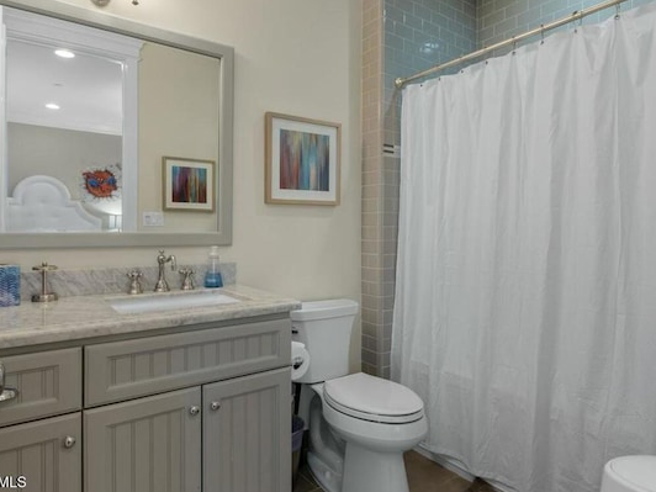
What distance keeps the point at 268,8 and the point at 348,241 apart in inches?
49.5

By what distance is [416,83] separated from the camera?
2.50m

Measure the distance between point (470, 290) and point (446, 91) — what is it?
98 centimetres

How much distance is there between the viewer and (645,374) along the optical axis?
1489 millimetres

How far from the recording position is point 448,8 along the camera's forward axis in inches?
108

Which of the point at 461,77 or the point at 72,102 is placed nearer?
the point at 72,102

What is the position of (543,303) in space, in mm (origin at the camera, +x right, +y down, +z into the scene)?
(858, 231, 1747)

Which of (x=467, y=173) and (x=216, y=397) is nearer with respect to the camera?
(x=216, y=397)

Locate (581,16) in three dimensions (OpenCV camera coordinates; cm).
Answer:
(94, -85, 162)

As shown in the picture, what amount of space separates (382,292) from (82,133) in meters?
1.62

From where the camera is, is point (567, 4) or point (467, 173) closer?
point (467, 173)

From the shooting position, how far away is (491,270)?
1.96 m

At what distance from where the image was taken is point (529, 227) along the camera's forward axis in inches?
71.1

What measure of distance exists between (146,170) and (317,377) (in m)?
1.20

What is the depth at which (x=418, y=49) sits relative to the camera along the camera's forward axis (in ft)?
8.45

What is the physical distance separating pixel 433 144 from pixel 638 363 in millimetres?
1285

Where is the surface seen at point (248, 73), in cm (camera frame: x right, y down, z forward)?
(-38, -82, 209)

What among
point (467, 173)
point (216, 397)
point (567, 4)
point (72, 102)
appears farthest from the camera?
point (567, 4)

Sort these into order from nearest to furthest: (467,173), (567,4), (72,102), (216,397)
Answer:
(216,397)
(72,102)
(467,173)
(567,4)

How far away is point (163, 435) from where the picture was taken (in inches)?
51.7

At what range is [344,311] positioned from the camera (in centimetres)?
213

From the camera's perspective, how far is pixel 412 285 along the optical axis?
2.34m

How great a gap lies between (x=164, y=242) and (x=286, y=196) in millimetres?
637
